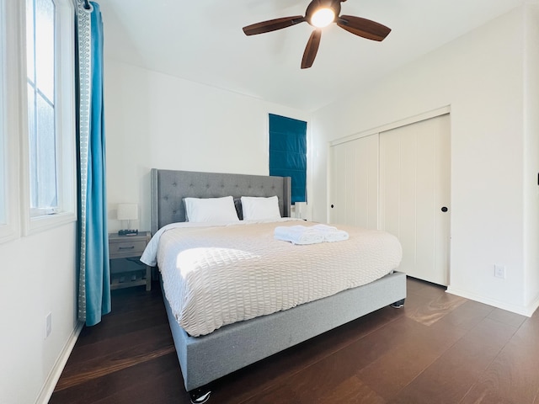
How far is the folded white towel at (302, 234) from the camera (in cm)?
163.4
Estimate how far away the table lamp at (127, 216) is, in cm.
245.3
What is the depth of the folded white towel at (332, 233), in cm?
171.5
